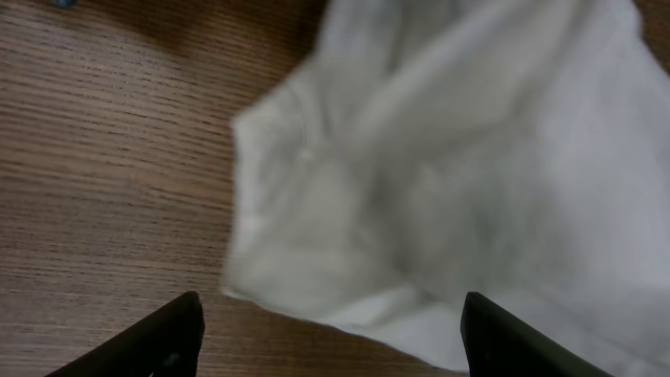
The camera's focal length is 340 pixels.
1. Say whether the white cloth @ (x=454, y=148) is left of the gripper. Write 1 for yes and 0 for no.
0
2. For this image, determine the depth of the white cloth.
Approx. 14.9 cm.
3. Should the arm shift up or down, in the image from its camera, to be aimed at the white cloth?
Up.
